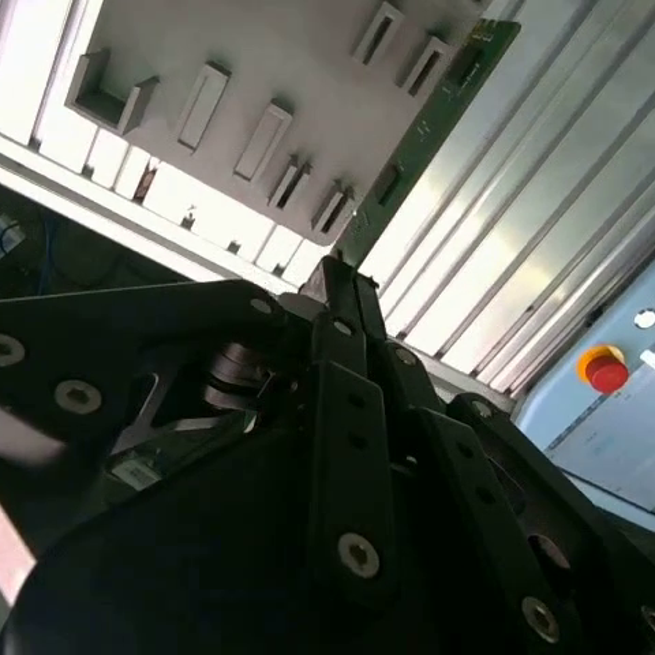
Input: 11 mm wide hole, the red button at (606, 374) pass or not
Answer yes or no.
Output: no
